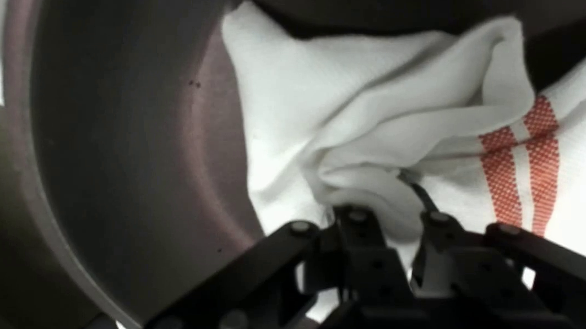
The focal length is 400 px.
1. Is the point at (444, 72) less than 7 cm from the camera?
No
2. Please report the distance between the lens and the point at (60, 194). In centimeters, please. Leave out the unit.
13.9
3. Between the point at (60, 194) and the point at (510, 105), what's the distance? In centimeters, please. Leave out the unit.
16.0
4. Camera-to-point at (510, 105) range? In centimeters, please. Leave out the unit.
14.3
